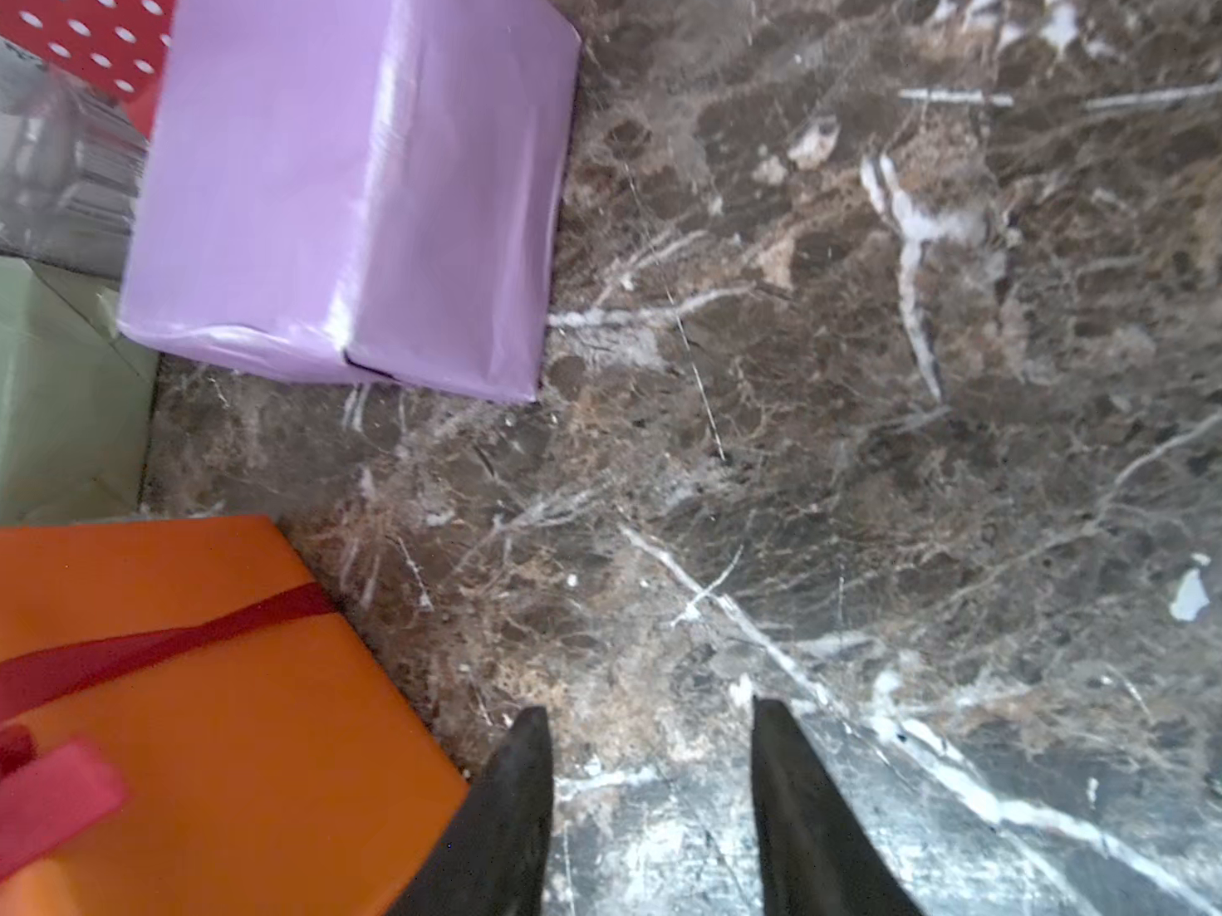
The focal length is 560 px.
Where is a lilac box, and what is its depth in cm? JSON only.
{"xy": [348, 162], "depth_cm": 15.4}
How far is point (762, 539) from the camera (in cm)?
17.4
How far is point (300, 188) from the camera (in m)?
0.163
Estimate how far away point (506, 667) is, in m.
0.211
